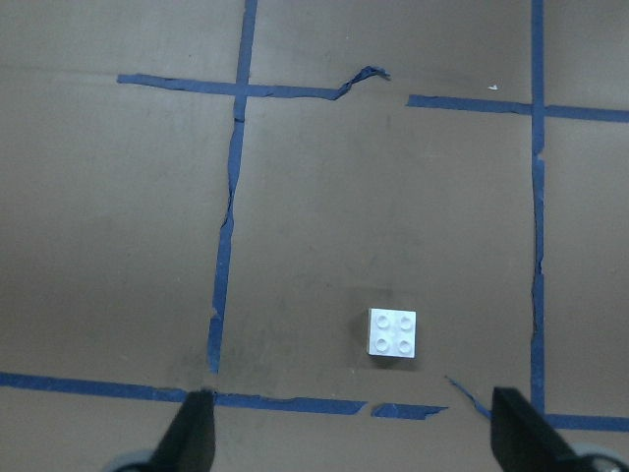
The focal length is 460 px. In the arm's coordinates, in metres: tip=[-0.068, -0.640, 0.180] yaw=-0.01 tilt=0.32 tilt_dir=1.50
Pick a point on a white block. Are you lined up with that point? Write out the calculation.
White block: at (391, 326)
Spot straight below the gripper: (330, 364)
Error right in the picture ≈ 0.043 m
Error up in the picture ≈ 0.025 m
Picture right, in the arm's axes = (cos(yaw), sin(yaw)) = (cos(-0.01), sin(-0.01)) = (1.000, -0.010)
Picture up, in the arm's axes = (-sin(yaw), cos(yaw)) = (0.010, 1.000)
Move = error right × picture right + error up × picture up = 0.043 × (1.000, -0.010) + 0.025 × (0.010, 1.000) = (0.043, 0.025) m
New position = tip + move = (-0.068, -0.640) + (0.043, 0.025) = (-0.025, -0.615) m
Length of the move = √(0.043² + 0.025²) = 0.050 m
Lined up (within 0.02 m)? 0.050 ≥ 0.02, so no
